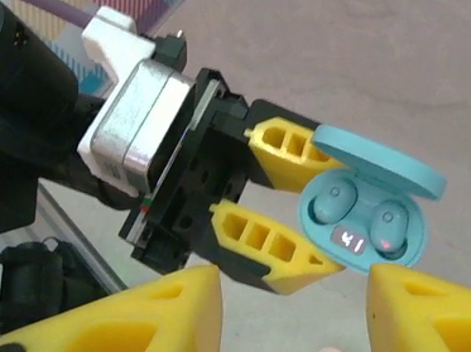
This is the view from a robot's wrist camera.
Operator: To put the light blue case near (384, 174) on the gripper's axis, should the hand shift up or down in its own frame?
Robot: Down
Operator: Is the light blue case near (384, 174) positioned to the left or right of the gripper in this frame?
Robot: Right
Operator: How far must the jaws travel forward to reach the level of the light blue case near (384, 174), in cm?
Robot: 10.0cm
